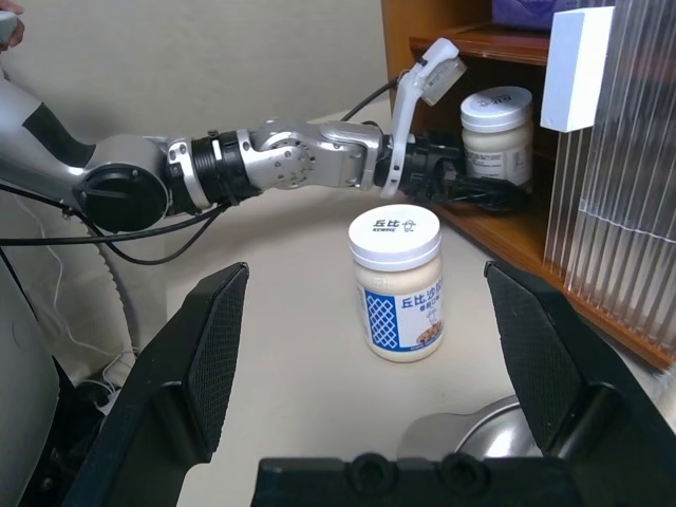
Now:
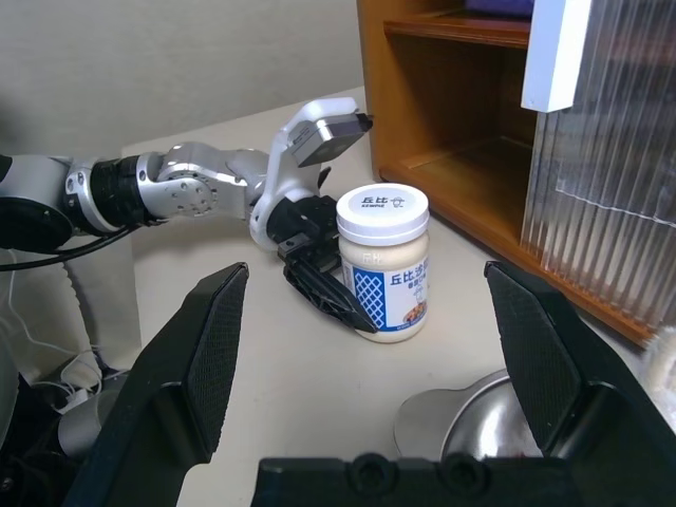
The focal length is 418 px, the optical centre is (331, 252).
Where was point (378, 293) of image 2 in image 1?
[390, 315]
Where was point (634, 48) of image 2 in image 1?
[656, 66]
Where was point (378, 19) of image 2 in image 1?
[404, 35]
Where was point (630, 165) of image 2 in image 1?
[654, 186]
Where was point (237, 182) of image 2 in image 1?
moved
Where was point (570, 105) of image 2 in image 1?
[592, 124]
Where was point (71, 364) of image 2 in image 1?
[111, 365]
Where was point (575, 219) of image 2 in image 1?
[598, 239]
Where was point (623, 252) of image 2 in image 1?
[648, 275]
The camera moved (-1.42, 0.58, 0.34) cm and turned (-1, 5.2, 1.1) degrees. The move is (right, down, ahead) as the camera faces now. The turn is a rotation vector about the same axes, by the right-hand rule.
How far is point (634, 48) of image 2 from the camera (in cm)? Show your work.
In image 1: (656, 66)
Lens distortion: small
Without the rotation = (656, 66) rotated by (1, -5.2, -1.1) degrees = (598, 64)
Disparity in x = 598 − 634 = -36 px
Pixels from centre = 598 − 331 = 267 px
Depth = (focal length × move right − pixels from centre × move ahead) ÷ disparity = (418 × (-1.42) − 267 × 0.34) ÷ (-36) = (-593.56 − 90.78) ÷ (-36) = -684.34 ÷ (-36) = 19.0 cm
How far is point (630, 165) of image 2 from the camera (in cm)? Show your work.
In image 1: (654, 186)
Lens distortion: small
Without the rotation = (654, 186) rotated by (1, -5.2, -1.1) degrees = (597, 177)
Disparity in x = 597 − 630 = -33 px
Pixels from centre = 597 − 331 = 266 px
Depth = (focal length × move right − pixels from centre × move ahead) ÷ disparity = (418 × (-1.42) − 266 × 0.34) ÷ (-33) = (-593.56 − 90.44) ÷ (-33) = -684 ÷ (-33) = 20.7 cm
